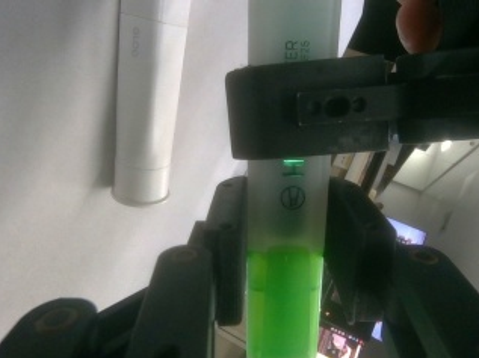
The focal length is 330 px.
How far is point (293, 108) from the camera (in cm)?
6.9
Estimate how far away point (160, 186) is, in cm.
14.9
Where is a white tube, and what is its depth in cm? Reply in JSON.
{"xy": [153, 18], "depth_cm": 11.7}
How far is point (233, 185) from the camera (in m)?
0.091
